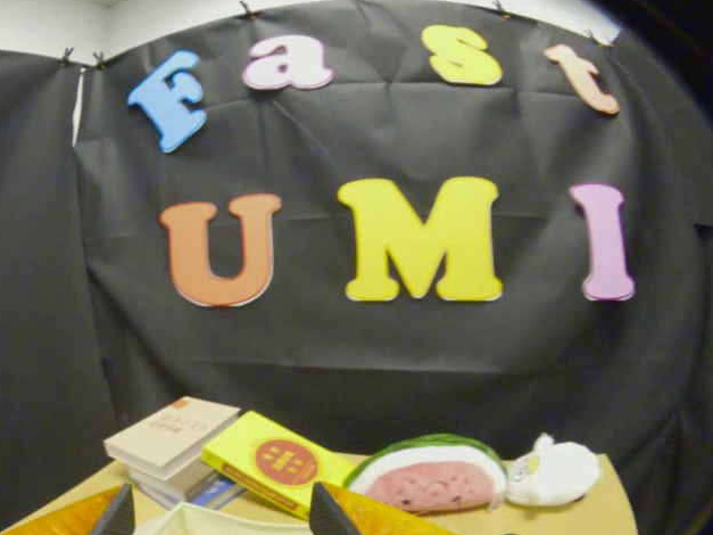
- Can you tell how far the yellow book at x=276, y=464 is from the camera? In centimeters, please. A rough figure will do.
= 53
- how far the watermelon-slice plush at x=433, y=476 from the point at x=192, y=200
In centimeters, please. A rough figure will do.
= 91
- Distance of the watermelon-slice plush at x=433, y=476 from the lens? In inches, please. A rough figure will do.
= 20
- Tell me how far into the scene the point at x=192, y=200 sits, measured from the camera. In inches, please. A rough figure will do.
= 35
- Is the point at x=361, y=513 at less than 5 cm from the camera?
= no
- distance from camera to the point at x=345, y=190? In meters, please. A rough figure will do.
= 0.85
